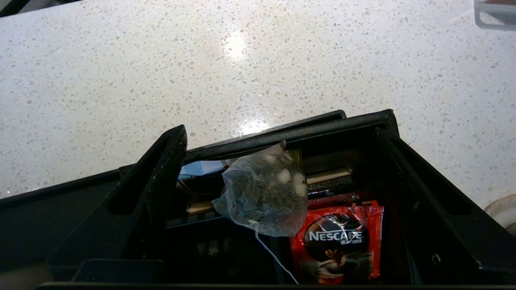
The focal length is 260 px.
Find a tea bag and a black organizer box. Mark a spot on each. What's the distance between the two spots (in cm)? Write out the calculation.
Tea bag: pixel (263, 199), depth ≈ 13.2 cm
Black organizer box: pixel (363, 125), depth ≈ 14.6 cm
Gap across the image ≈ 6.8 cm
Depth gap = 14.6 - 13.2 = 1.4 cm
Distance = √(gap across the image² + depth gap²) = √(6.8² + 1.4²) = 6.9 cm
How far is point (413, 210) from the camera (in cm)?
8.6
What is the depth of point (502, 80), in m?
0.256
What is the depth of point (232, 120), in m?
0.253
